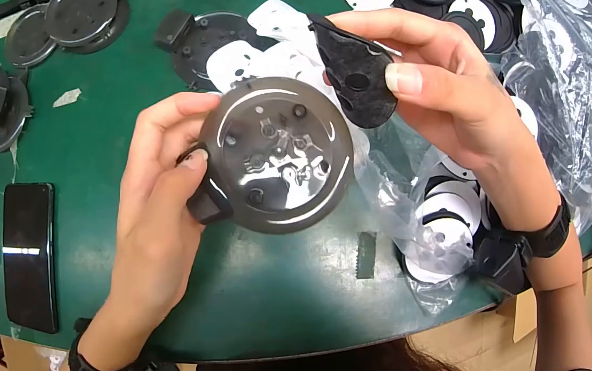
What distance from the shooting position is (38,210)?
0.249 meters

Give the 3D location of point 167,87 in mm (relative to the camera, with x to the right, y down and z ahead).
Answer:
(-121, -94, 287)

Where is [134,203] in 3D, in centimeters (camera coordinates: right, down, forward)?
(-7.9, 1.0, 14.8)

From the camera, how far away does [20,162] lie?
10.36 inches

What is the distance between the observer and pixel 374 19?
0.488ft

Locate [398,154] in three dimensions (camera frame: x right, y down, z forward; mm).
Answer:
(84, -23, 258)

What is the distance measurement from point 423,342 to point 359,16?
0.968 meters

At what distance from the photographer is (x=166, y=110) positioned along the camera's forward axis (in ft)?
0.528

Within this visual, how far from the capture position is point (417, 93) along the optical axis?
131mm

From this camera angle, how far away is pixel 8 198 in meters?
0.246

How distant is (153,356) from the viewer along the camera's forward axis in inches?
8.97

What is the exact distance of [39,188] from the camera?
9.87 inches

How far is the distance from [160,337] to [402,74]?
0.282 meters

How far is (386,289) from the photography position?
0.917ft
